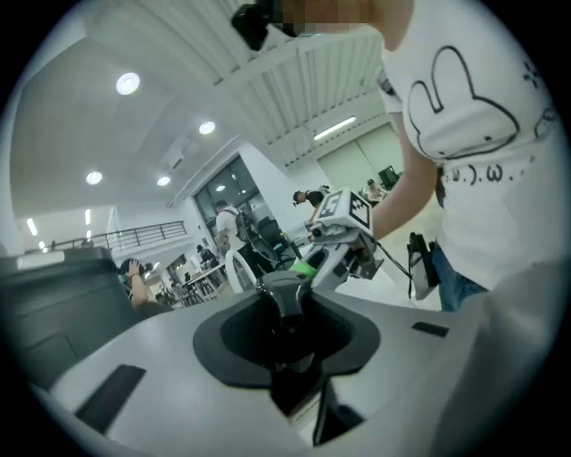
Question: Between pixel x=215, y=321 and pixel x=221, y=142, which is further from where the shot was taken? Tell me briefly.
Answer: Pixel x=221, y=142 is farther.

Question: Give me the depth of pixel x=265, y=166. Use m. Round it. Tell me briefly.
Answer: Depth: 4.8 metres.

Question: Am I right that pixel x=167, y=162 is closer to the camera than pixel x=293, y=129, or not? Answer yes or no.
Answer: No

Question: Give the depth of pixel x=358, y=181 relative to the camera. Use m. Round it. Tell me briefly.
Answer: 4.2 metres from the camera.

